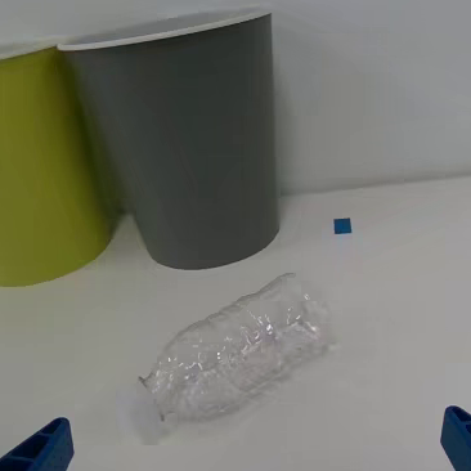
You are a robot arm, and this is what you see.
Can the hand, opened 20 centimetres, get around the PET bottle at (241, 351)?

Yes.

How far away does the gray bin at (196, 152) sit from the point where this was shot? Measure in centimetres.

46.0 centimetres.

